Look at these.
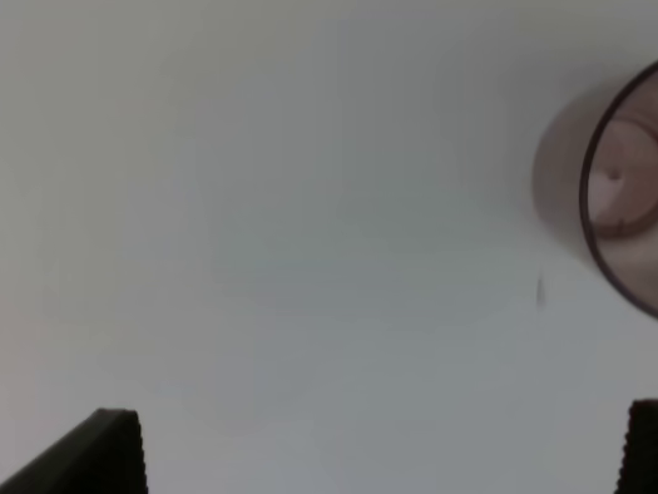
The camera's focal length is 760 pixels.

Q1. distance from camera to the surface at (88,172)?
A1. 31.1 centimetres

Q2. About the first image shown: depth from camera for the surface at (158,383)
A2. 32.3 centimetres

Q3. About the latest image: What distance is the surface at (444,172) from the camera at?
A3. 29.6 centimetres

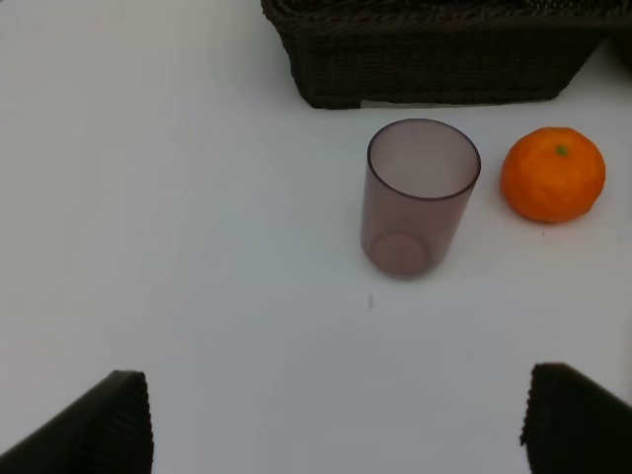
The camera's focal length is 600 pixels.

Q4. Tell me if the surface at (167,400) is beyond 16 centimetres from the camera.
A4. yes

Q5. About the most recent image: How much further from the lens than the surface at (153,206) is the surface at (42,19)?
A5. 13.3 centimetres

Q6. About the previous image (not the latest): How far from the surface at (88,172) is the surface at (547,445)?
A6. 21.5 centimetres

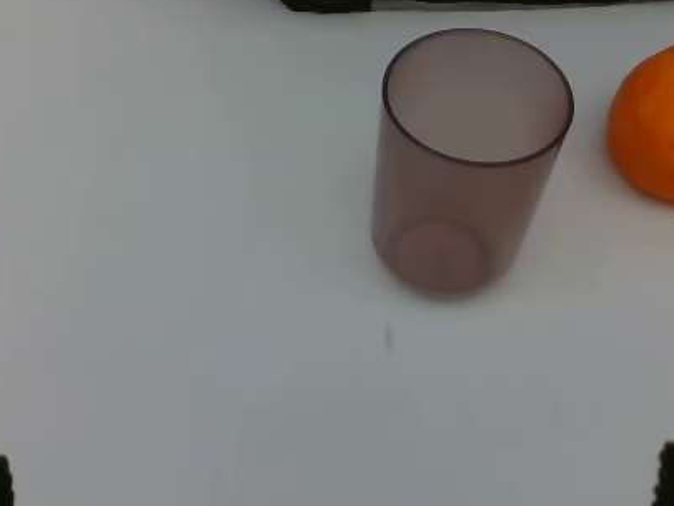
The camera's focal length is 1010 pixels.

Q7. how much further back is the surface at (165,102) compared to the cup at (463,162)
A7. 13.4 centimetres

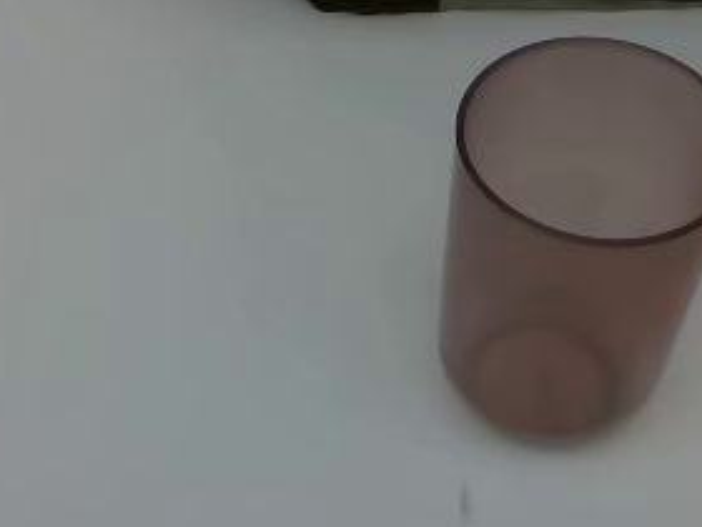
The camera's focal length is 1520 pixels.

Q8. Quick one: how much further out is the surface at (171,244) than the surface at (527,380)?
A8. 6.7 centimetres

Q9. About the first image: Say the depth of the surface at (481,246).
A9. 29.9 centimetres

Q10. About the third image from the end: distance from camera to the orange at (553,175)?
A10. 43.1 centimetres

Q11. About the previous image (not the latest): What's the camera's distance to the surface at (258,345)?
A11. 41.9 centimetres

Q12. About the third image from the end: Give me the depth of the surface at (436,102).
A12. 52.2 centimetres

